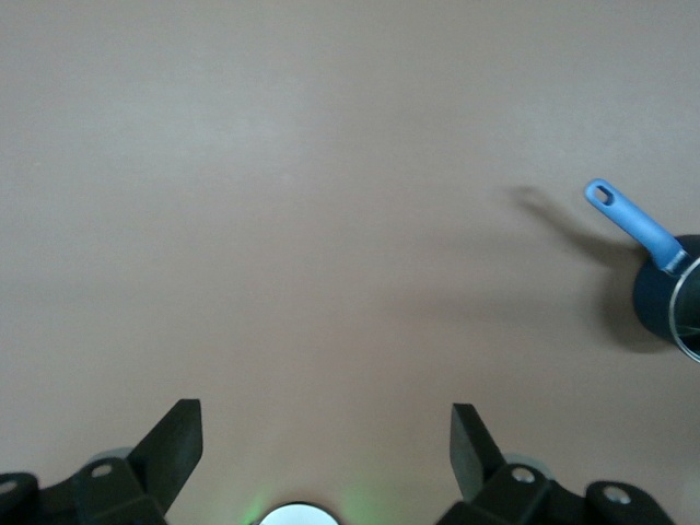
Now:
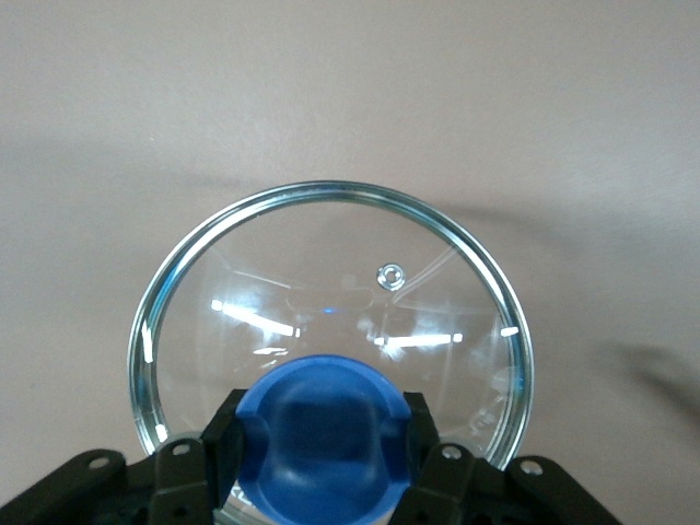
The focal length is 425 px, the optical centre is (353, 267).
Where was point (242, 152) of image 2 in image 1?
[277, 94]
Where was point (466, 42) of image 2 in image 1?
[398, 19]
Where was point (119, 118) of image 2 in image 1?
[203, 81]
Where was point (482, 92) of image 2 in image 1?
[410, 46]
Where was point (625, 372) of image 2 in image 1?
[511, 201]
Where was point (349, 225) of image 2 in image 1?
[344, 128]
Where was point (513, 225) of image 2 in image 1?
[436, 121]
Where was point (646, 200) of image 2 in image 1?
[507, 98]
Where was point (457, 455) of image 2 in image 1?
on the gripper
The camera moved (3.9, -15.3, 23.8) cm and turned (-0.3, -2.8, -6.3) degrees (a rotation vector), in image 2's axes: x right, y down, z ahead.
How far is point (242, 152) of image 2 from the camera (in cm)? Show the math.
In image 1: (277, 94)
Lens distortion: small
Corrected for the turn = (277, 94) rotated by (0.3, 2.8, 6.3) degrees = (317, 86)
Parallax in x = 317 - 242 = 75 px
Pixels from centre = 317 - 353 = -36 px
Depth = (focal length * move right - pixels from centre * move ahead) / parallax = (425 * 3.9 - (-36) * 23.8) / 75 = (1657.5 - (-856.8)) / 75 = 2514.3 / 75 = 33.5 cm
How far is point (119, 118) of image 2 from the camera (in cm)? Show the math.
In image 1: (203, 81)
Lens distortion: small
Corrected for the turn = (203, 81) rotated by (0.3, 2.8, 6.3) degrees = (247, 67)
Parallax in x = 247 - 119 = 128 px
Pixels from centre = 247 - 353 = -106 px
Depth = (focal length * move right - pixels from centre * move ahead) / parallax = (425 * 3.9 - (-106) * 23.8) / 128 = (1657.5 - (-2522.8)) / 128 = 4180.3 / 128 = 32.7 cm
